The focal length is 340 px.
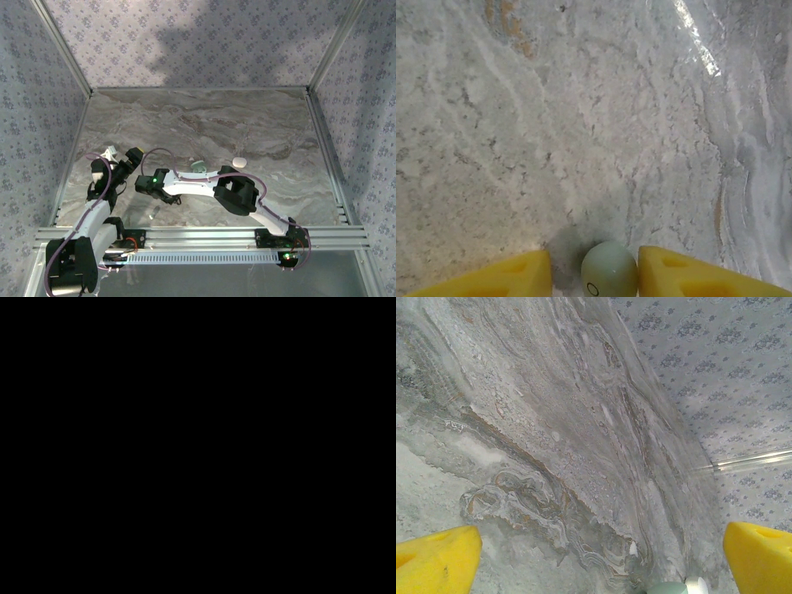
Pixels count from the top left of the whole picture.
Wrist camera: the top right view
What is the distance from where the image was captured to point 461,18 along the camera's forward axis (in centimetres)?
6.5

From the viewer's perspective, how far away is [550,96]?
7.7cm

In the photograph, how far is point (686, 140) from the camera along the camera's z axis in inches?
3.86

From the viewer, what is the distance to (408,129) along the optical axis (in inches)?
2.69

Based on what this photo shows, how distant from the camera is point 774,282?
0.145 metres

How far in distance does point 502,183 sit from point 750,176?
8.2 centimetres

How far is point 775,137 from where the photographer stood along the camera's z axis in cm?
11.2

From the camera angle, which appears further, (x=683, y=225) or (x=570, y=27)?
(x=683, y=225)

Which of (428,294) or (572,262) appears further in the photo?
(572,262)

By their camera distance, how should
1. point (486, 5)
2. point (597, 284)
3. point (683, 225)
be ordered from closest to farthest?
point (486, 5) → point (597, 284) → point (683, 225)

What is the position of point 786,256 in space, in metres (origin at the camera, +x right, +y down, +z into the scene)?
(0.080, 0.045, 0.142)

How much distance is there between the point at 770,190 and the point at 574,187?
76 millimetres

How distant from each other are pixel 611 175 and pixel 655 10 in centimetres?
4.3

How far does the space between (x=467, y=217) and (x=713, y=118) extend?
0.237 feet

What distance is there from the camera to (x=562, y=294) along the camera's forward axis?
101mm

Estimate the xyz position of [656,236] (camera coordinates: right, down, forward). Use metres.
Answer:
(0.020, 0.028, 0.107)

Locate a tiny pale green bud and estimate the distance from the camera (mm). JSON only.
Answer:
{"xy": [608, 277], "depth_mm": 88}

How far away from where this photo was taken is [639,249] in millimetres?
91
